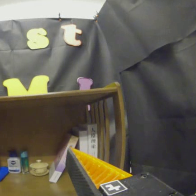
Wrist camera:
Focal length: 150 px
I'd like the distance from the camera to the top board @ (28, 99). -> That's 0.321 m.
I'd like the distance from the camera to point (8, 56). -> That's 0.946 m.
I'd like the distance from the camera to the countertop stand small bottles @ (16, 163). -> That's 0.530 m.
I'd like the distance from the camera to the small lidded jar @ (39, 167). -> That's 0.527 m.
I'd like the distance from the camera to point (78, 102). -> That's 0.547 m.
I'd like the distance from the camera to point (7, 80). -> That's 0.890 m.
